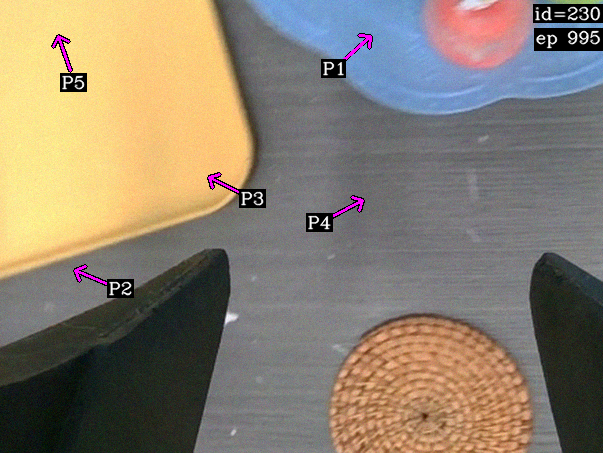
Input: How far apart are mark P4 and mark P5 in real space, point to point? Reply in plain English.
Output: The actual distance between mark P4 and mark P5 is close to 0.196 metres.
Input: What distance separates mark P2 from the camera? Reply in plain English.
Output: The distance from the camera to mark P2 comes out to 0.362 metres.
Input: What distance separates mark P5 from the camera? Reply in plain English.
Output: As far as I can tell, mark P5 is 0.354 metres from the camera.
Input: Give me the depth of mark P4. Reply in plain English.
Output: In camera coordinates, mark P4 has a depth of 0.321 metres.
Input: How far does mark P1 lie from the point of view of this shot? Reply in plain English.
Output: The depth of mark P1 is 0.308 metres.
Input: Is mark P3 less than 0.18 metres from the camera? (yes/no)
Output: No.
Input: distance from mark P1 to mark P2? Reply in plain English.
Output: The vector from mark P1 to mark P2 has a length of 0.212 metres.
